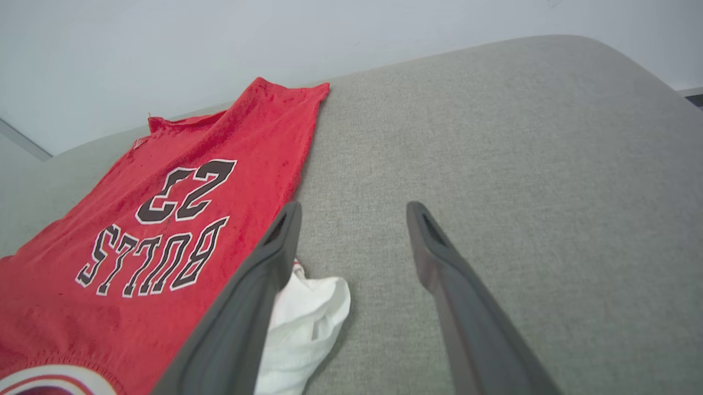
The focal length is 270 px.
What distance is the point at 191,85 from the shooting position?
0.628 meters

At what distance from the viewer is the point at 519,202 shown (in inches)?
8.05

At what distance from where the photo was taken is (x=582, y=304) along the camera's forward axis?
0.157 metres

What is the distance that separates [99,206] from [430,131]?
1.316 ft

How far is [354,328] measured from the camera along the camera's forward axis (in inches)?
7.10

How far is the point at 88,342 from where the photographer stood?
215 millimetres

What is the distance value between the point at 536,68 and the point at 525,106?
0.084 meters

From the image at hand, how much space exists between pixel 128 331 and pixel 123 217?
0.461 ft

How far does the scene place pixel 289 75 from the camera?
0.606 metres

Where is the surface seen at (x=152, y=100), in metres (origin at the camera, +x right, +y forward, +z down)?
(-0.496, 0.663, -0.236)

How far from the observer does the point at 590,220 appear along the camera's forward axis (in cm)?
18.4

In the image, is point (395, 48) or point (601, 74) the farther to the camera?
point (395, 48)

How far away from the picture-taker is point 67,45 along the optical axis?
56.0 cm

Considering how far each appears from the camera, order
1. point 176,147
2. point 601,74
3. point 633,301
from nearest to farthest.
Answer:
point 633,301 < point 601,74 < point 176,147

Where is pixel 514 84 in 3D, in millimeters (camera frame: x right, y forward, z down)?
(185, 298, -124)

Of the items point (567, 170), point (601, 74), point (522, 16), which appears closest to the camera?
point (567, 170)

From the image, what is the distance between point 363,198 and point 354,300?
3.43 inches

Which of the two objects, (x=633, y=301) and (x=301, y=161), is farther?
(x=301, y=161)

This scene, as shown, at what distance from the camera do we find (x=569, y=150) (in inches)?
8.86

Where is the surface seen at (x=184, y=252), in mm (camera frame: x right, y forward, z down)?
(-154, 248, 54)

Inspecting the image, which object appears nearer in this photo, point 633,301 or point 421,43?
point 633,301

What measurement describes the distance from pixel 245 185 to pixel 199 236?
0.218 ft

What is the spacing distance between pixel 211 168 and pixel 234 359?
30.4 centimetres
